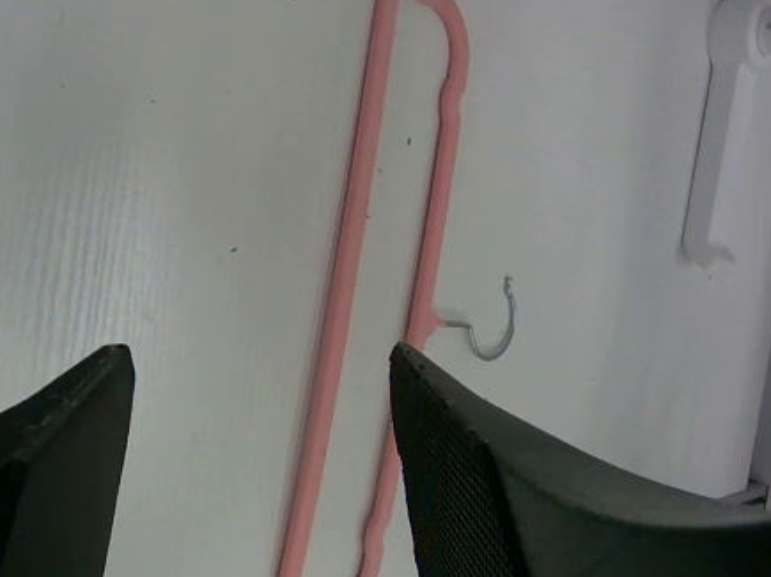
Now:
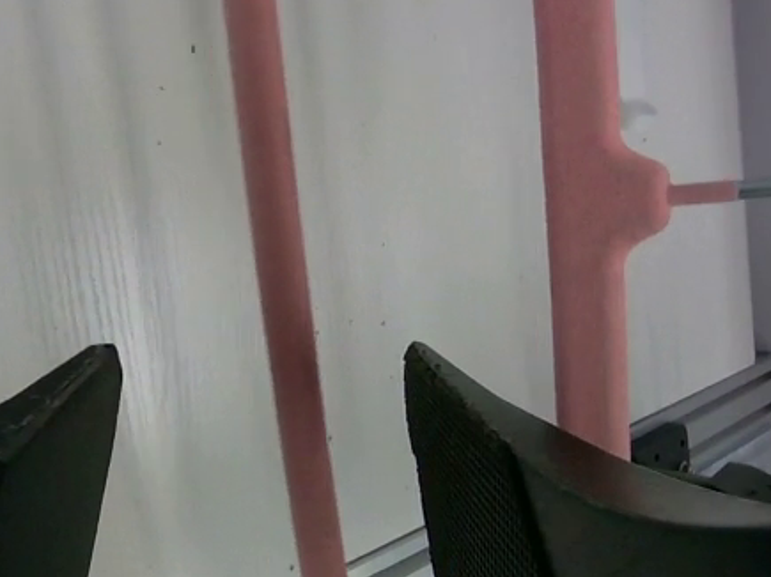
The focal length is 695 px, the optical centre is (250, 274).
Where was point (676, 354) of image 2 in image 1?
[689, 469]
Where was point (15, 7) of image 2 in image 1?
[300, 84]
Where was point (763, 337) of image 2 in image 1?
[756, 468]
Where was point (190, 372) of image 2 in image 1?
[346, 413]
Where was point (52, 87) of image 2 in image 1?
[309, 156]
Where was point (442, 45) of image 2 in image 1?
[585, 169]
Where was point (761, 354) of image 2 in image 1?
[751, 482]
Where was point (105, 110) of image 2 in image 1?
[341, 182]
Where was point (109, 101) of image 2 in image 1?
[345, 175]
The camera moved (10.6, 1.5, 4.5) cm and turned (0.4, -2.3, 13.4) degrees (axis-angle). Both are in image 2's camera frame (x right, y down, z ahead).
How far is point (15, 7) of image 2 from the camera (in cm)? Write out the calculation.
Match in image 1: (300, 84)
Lens distortion: small
Corrected for the turn = (300, 84) rotated by (-0.4, 2.3, -13.4) degrees = (283, 79)
Parallax in x = 283 − 15 = 268 px
Pixels from centre = 283 − 250 = 33 px
Depth = (focal length × move right − pixels from centre × move ahead) / parallax = (695 × 10.6 − 33 × 4.5) / 268 = (7367 − 148.5) / 268 = 7218.5 / 268 = 26.9 cm
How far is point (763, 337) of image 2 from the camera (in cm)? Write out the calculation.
Match in image 1: (756, 468)
Lens distortion: too large to triangulate
Depth ≈ 64.1 cm
